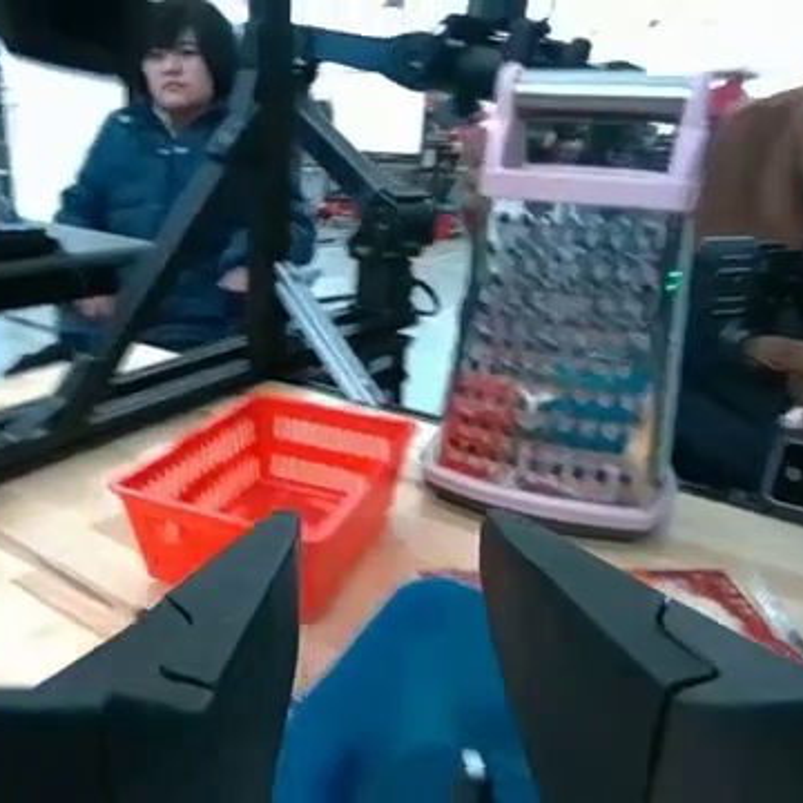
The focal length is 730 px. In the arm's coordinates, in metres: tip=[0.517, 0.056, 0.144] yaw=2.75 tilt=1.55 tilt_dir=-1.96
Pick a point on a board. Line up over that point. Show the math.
Board: at (391, 656)
Where the gripper would land: below the picture
Offset right in the picture: about 0.013 m
Offset up in the picture: about 0.108 m
Picture right, in the arm's axes = (cos(yaw), sin(yaw)) = (cos(2.75), sin(2.75)) = (-0.924, 0.382)
Picture up, in the arm's axes = (-sin(yaw), cos(yaw)) = (-0.382, -0.924)
Move = offset right * picture right + offset up * picture up = 0.013 * (-0.924, 0.382) + 0.108 * (-0.382, -0.924) = (-0.053, -0.095) m
Goal = tip + move = (0.517, 0.056) + (-0.053, -0.095) = (0.464, -0.039) m
Distance to move = sqrt((-0.053)^2 + (-0.095)^2) = 0.109 m
Lined up before moving (within 0.02 m)? 0.109 >= 0.02, so no
